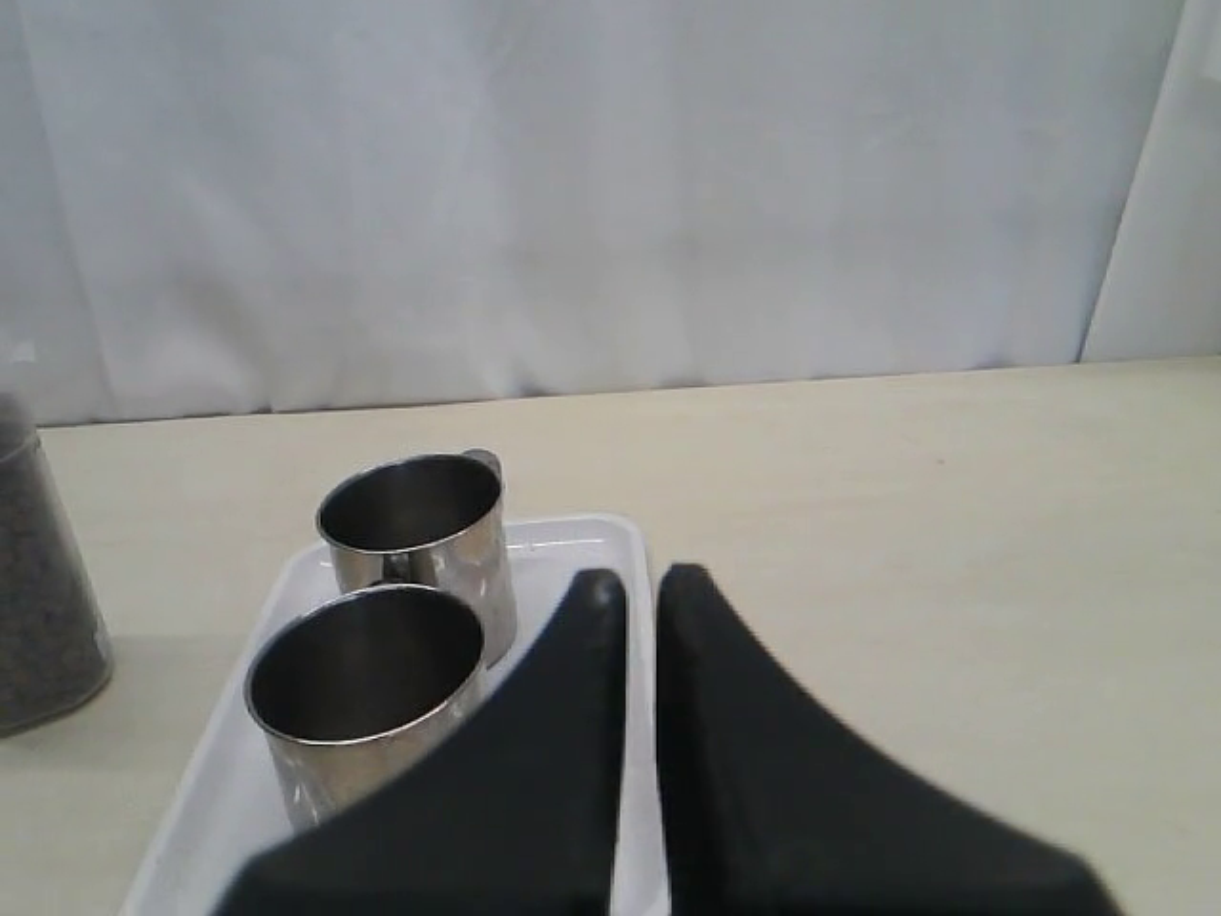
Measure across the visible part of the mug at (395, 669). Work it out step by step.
Real size ~ 8.2 cm
Edges: (267, 744), (477, 622)
Apparent size = sqrt((477 - 267)**2 + (744 - 622)**2) = 243 px
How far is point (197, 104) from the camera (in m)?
0.611
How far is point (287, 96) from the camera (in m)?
0.609
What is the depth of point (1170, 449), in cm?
59.0
